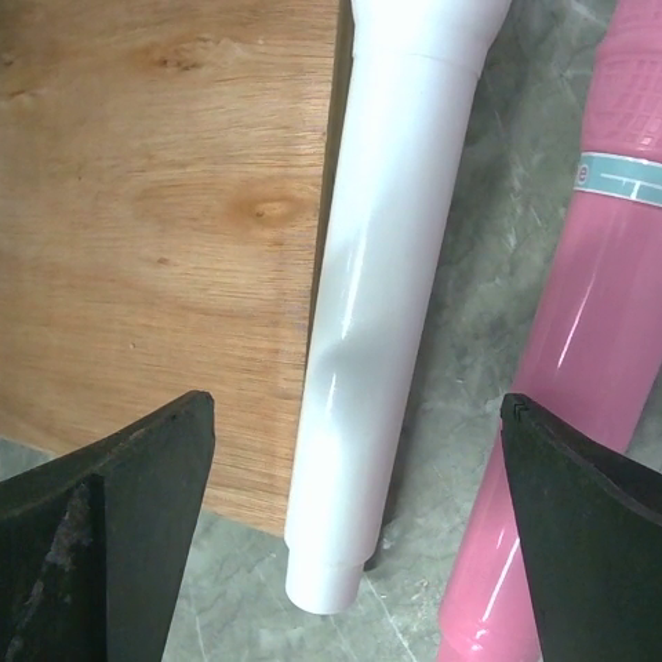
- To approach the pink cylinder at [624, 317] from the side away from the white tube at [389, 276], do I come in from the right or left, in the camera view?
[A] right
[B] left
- A
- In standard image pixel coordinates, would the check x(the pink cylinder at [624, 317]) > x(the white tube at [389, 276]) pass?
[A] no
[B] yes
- B
